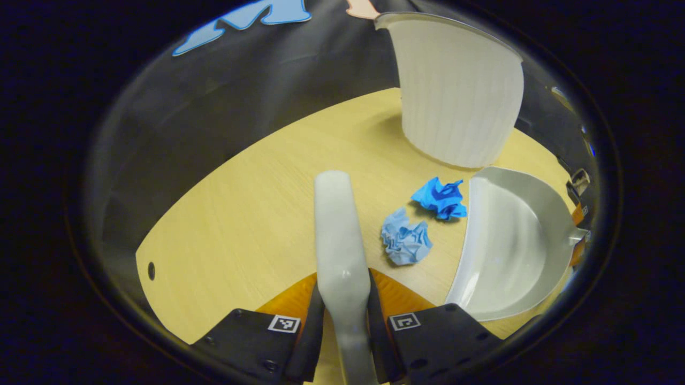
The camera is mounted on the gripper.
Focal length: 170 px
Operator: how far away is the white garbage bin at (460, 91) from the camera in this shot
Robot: About 11.9 cm.
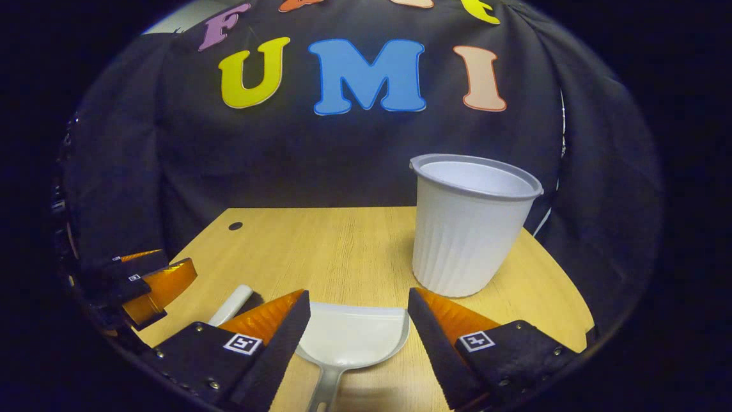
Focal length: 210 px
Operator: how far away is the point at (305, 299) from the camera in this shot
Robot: About 12.9 cm.
